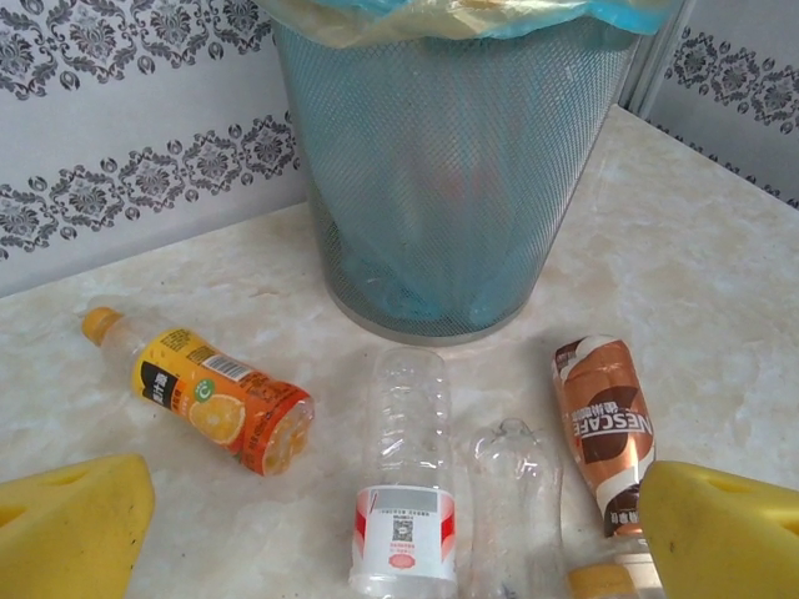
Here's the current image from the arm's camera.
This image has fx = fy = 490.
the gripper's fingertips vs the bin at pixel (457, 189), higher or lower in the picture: lower
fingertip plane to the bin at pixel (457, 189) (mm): 241
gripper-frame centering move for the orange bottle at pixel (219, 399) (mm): left: 120; down: 134
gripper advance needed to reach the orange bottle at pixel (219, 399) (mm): 201
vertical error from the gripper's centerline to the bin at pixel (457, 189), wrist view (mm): up: 1
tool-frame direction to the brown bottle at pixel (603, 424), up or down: down
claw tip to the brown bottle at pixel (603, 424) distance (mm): 280
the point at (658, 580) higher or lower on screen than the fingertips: lower
